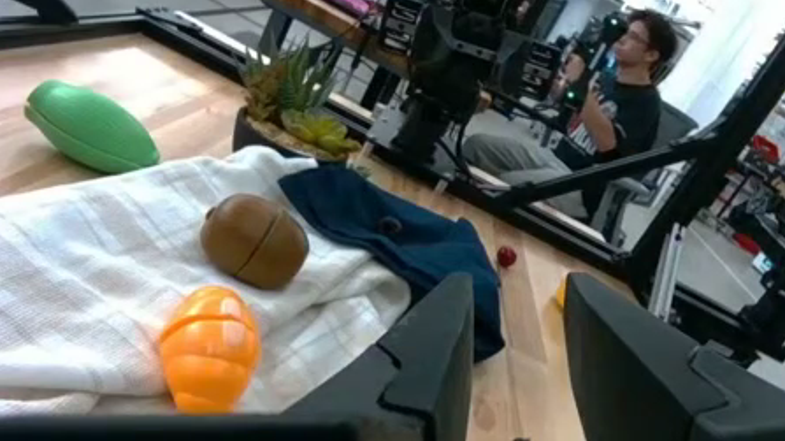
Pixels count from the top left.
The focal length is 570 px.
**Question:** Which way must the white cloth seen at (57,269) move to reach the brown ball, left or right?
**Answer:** Right

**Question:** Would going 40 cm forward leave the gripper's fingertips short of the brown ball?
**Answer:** No

